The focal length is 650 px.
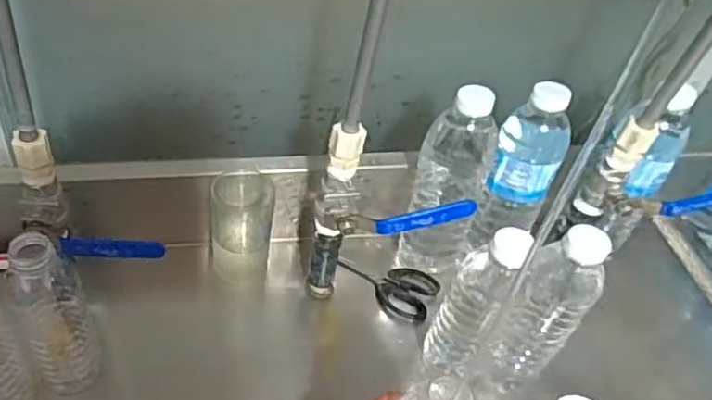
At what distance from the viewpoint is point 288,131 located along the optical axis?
71.3cm

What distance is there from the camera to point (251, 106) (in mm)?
694

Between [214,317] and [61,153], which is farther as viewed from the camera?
[61,153]

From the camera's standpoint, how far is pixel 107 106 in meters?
0.665

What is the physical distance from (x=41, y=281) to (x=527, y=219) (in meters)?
0.456

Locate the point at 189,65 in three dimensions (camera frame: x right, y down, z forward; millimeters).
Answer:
(-176, -142, 662)

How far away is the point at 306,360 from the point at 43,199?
11.09 inches

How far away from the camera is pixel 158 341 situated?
1.954 ft

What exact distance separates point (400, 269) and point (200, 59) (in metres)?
0.304

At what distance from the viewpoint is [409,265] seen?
0.699 metres

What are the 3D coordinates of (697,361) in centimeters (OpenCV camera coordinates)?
(32.8, 16.1, 69.8)

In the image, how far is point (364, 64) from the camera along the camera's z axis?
1.585 feet

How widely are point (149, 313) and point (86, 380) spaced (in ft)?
0.280

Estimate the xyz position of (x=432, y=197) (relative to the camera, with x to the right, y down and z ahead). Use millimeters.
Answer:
(69, -2, 644)

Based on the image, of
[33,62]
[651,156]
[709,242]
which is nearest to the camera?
[33,62]

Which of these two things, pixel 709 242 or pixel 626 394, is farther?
pixel 709 242

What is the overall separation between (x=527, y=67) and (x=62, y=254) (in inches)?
19.81

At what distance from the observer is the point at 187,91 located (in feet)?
2.209

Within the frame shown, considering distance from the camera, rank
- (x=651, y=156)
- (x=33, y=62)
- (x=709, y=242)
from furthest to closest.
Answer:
(x=709, y=242) > (x=651, y=156) > (x=33, y=62)

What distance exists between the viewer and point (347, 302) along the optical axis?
68.2 cm

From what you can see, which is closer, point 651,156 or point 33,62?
point 33,62

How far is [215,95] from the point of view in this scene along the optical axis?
681 millimetres

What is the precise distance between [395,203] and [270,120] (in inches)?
6.38
